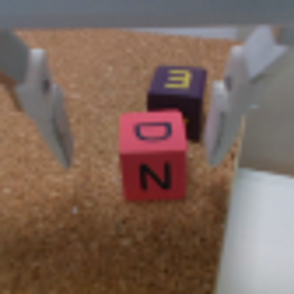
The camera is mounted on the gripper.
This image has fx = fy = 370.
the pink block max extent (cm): 4.5
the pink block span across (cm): 3.1
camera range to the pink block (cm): 18.1
